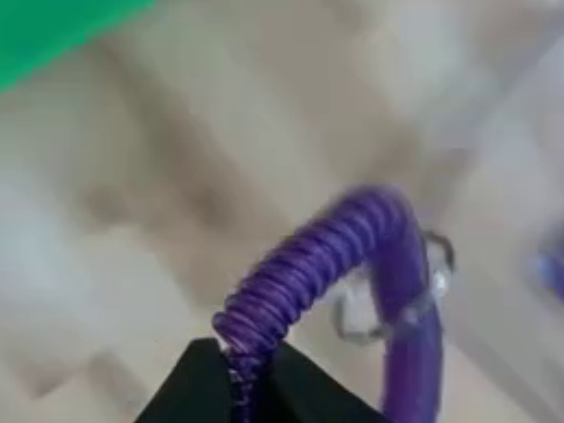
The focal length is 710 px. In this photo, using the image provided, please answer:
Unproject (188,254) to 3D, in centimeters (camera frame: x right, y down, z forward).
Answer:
(-4.6, 2.1, 33.7)

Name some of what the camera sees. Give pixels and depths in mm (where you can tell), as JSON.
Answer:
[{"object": "purple spring keychain", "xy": [301, 267], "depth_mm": 104}, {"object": "small metal ring", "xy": [369, 312]}]

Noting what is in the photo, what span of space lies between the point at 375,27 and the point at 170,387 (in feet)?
0.942

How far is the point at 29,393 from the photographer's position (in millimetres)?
326

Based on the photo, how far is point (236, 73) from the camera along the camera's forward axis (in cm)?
33.5

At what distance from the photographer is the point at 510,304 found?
37.3cm

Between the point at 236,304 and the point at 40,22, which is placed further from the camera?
the point at 40,22

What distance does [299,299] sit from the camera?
103 millimetres

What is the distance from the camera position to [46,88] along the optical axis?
31.7 cm

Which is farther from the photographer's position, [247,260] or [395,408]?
[247,260]

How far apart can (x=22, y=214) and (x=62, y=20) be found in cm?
9.0

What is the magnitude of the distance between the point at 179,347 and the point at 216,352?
0.249 meters

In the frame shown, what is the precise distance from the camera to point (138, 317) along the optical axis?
334 millimetres

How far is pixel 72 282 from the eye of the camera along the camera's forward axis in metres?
0.327

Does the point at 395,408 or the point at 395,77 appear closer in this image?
the point at 395,408

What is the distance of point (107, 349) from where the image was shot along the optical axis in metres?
0.333

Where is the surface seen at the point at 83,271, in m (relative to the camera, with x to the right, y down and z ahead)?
(-0.094, 0.028, 0.327)

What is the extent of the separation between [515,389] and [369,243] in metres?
0.298
